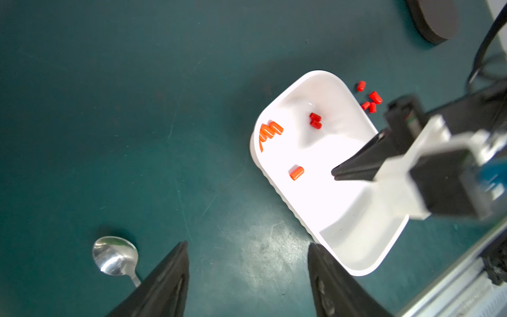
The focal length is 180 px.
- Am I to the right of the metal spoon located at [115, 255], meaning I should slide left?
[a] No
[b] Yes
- b
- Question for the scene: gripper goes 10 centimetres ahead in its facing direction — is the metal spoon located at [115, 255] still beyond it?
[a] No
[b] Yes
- a
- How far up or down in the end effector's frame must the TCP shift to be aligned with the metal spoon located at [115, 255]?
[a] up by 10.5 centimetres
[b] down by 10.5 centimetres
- b
